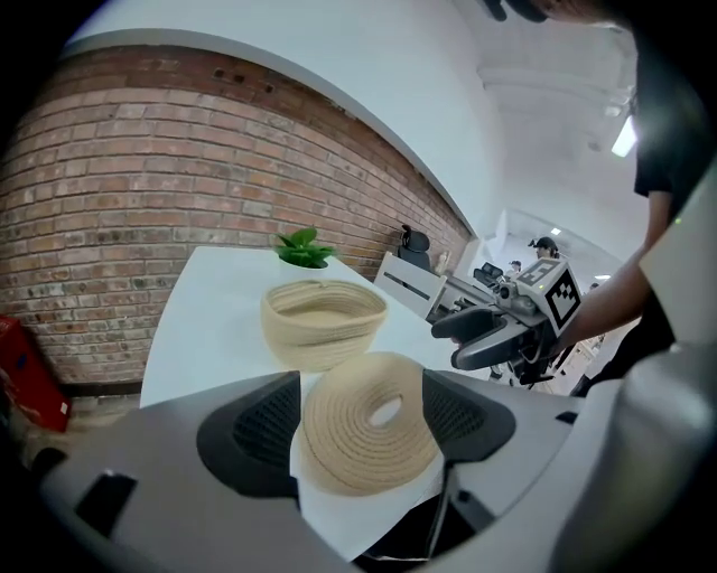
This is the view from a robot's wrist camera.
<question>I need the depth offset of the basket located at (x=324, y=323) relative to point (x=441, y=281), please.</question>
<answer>approximately -55.1 centimetres</answer>
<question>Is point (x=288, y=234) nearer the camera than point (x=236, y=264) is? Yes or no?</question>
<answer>no</answer>
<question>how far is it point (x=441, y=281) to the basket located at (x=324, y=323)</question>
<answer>approximately 69.9 centimetres</answer>
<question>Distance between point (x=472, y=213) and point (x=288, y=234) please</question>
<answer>approximately 198.9 centimetres</answer>
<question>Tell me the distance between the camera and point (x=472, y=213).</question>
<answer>approximately 167.3 centimetres</answer>
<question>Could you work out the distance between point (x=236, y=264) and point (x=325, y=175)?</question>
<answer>approximately 54.4 centimetres</answer>
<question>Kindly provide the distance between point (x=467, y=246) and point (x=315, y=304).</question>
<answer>approximately 293.0 centimetres</answer>
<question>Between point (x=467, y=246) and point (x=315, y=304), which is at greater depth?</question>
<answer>point (x=467, y=246)</answer>
